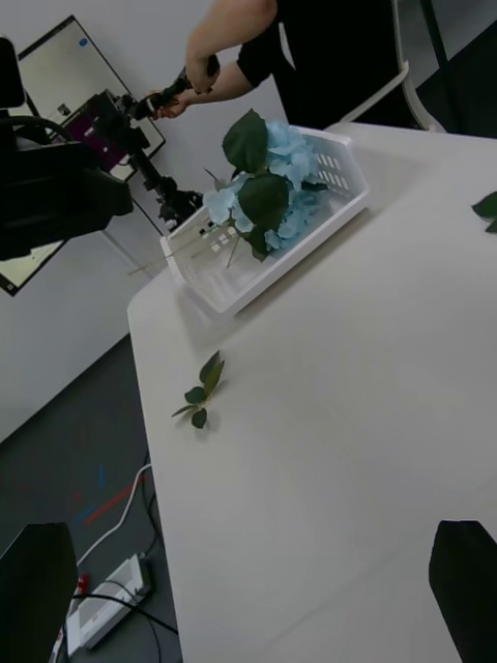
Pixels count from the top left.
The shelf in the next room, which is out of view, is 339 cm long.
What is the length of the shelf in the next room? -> 339 cm
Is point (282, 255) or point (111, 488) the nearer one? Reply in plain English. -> Point (282, 255) is closer.
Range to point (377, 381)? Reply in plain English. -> Looks like 475 millimetres.
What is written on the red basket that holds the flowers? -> The basket holding the flowers is white, not red, and no writing is visible on it.
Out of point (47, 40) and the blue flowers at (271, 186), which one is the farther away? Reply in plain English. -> That would be point (47, 40).
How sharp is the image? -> Slightly soft and grainy
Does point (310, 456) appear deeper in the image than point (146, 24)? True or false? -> False
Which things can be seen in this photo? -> A white table, a basket holding artificial flowers, loose green leaves, a person's arms, a chair, screens, cables and a power strip are in view.
